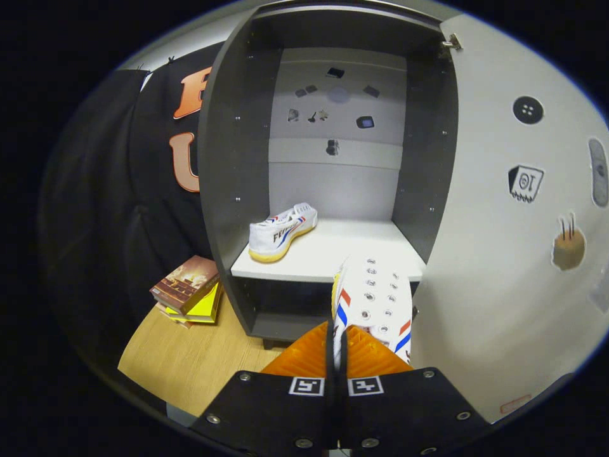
Q: How far back from the spot at (228, 223) is the spot at (352, 129) along the optical axis (millimeters)?
A: about 150 mm
Q: How far back from the spot at (472, 235) is the spot at (348, 169) along the optical axis (millimeters)?
A: about 321 mm
Q: How far back from the spot at (397, 366) is the spot at (306, 101) along the optical axis (millimeters)?
A: about 364 mm
Q: Guess how far the spot at (492, 126) is from the lens. [millimeters]
A: about 123 mm
Q: So how far is the spot at (492, 126) from the spot at (306, 101) (millimeters)?
A: about 442 mm
Q: Distance, the spot at (348, 169) to the spot at (397, 366) (millimeters)?
A: about 501 mm
Q: Measure the straight-line distance from the spot at (352, 129) to the spot at (472, 235). [millimeters]
A: about 411 mm
